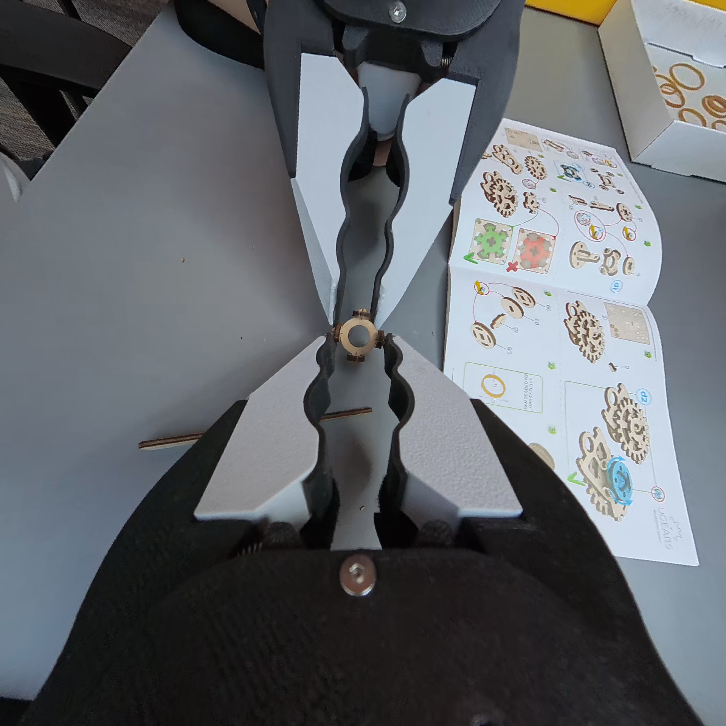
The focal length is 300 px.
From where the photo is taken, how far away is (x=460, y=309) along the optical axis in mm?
180

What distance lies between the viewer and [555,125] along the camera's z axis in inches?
10.04

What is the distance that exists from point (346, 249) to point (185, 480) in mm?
155

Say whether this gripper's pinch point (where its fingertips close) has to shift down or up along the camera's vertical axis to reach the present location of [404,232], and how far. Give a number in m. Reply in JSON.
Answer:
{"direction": "up", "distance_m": 0.043}

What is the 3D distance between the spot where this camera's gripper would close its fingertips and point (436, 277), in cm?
7.3

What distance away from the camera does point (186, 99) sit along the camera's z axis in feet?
0.674

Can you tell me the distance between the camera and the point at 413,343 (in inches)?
6.86

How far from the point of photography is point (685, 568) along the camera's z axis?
0.156 metres

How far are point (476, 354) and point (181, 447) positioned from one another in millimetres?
159

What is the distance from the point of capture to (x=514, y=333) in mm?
182

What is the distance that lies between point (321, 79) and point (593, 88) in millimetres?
317

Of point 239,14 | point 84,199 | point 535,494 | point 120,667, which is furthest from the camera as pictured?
point 239,14

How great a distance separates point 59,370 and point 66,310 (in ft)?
0.102

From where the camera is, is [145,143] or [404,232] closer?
[404,232]

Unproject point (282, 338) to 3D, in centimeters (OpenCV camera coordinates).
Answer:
(-4.3, -1.3, 16.4)

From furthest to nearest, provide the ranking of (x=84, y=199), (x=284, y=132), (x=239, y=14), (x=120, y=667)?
(x=239, y=14)
(x=84, y=199)
(x=284, y=132)
(x=120, y=667)

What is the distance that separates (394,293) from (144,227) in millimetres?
148

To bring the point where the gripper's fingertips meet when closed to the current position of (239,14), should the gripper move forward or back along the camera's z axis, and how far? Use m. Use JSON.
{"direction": "forward", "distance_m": 0.041}

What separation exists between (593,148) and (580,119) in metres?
0.035

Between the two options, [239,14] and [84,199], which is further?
[239,14]

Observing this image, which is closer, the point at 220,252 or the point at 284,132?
the point at 284,132

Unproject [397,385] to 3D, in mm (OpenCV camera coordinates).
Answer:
(12, 7, 103)

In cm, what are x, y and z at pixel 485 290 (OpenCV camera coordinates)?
(7.5, -4.5, 18.7)

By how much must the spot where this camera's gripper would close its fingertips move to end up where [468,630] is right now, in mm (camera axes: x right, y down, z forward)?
(17, 52, -109)

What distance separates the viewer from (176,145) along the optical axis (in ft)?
0.630

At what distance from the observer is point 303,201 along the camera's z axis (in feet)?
0.414

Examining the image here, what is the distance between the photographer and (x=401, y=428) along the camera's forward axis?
0.275 ft
